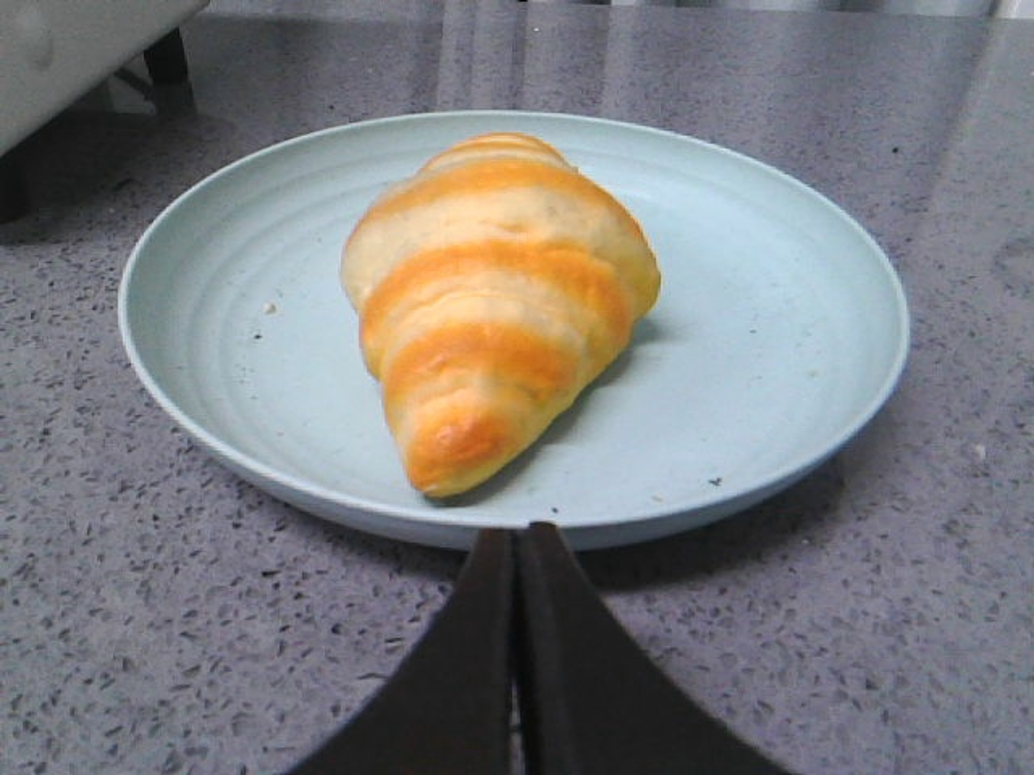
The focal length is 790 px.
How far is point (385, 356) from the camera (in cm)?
18.8
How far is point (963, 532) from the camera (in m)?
0.18
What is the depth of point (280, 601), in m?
0.16
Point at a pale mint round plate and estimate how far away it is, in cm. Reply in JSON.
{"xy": [777, 370], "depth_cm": 21.6}
